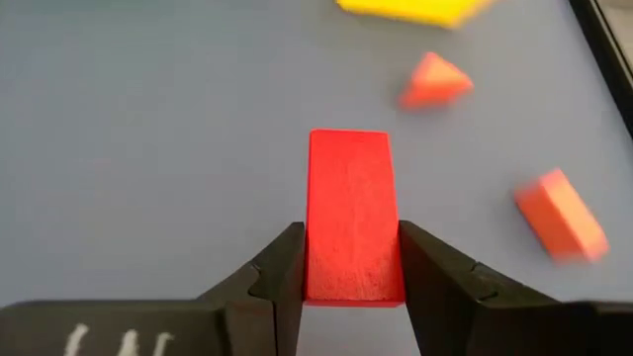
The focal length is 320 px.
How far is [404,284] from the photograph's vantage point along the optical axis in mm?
92

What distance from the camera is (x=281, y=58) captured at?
253mm

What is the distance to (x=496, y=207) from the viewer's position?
0.861 ft

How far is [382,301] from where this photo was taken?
89 mm

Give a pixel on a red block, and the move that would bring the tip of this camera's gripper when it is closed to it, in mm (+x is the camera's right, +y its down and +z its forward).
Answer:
[351, 218], offset (0, -7, -9)

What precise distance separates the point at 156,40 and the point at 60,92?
0.07m

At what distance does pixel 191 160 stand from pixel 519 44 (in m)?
0.35

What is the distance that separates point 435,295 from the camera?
0.07 metres

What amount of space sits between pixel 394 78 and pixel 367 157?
0.19 m

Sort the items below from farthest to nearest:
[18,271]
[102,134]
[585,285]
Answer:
1. [585,285]
2. [102,134]
3. [18,271]

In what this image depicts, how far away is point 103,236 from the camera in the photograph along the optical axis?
18.3 centimetres

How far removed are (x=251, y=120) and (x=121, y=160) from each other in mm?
87

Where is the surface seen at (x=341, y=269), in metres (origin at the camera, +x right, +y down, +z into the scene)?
(0.007, 0.026, 0.092)

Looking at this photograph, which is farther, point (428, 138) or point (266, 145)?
point (428, 138)

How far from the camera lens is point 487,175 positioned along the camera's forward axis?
271 millimetres

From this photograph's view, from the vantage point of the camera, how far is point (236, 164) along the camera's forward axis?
21.7 cm

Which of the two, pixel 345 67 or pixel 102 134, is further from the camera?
pixel 345 67

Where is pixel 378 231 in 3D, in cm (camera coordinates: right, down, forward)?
(1.9, 1.6, 9.8)
